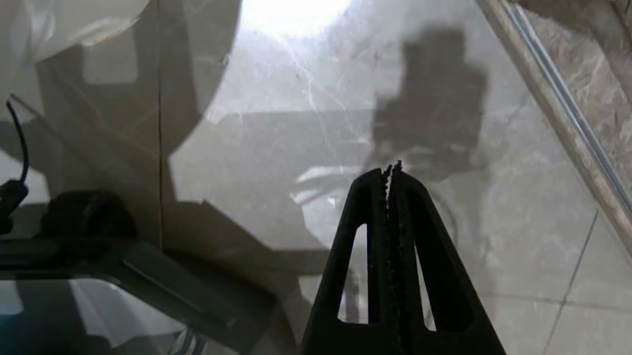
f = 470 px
From this vantage point, how far off is the metal shower rail @ (585, 142)? Answer: ~20.8 in
is the surface at (288, 200) further away than 50 in from cam
True or false? Answer: False
So how far is the surface at (82, 193) from the metal shower rail @ (585, 142)? Answer: ~24.1 in
How far apart, point to point, are the surface at (491, 185) and the surface at (373, 91)? Answer: ~7.7 in
For the log: distance between the surface at (518, 200) and the surface at (571, 133)? Answer: ~4.3 in
In this image, is the surface at (0, 38) over 20 in away from the camera? True or false? Answer: False
what is distance of the surface at (82, 193) to the camera Answer: ~23.5 in
Quick one: depth of the surface at (373, 91)? Answer: ~22.8 in
